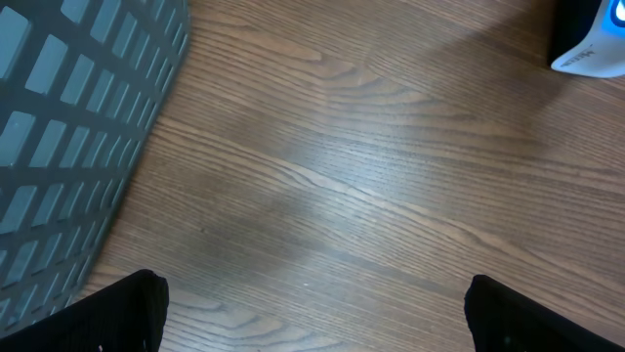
fingertip plane to the grey lattice basket located at (68, 127) (metres):
0.10
in-plane offset from the gripper's centerline to the grey lattice basket located at (68, 127) (metres; positive means left and down):
[0.13, -0.02]
